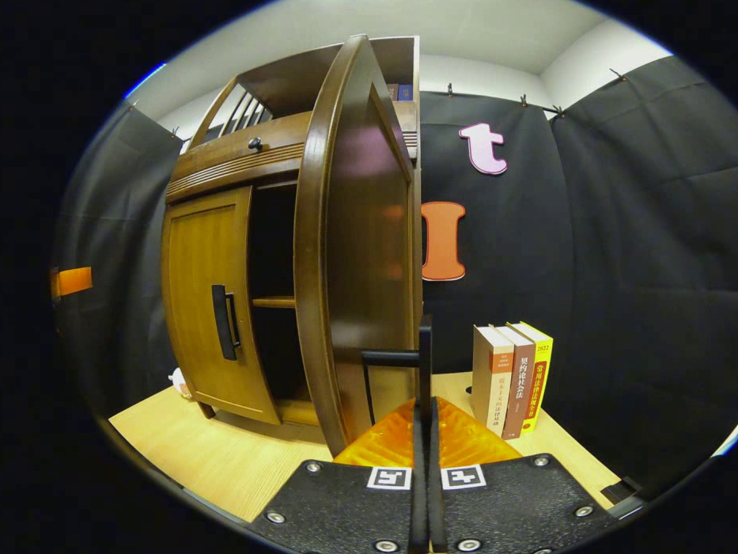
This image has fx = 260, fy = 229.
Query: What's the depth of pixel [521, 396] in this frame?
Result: roughly 414 millimeters
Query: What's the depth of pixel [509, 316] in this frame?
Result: roughly 912 millimeters
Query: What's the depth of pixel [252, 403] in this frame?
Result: roughly 471 millimeters
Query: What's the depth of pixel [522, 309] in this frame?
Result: roughly 896 millimeters
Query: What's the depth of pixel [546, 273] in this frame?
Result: roughly 862 millimeters
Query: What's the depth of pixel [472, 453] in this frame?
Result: roughly 68 millimeters
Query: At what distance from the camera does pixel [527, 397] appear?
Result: roughly 410 millimeters
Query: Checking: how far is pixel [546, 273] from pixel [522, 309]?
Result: roughly 204 millimeters
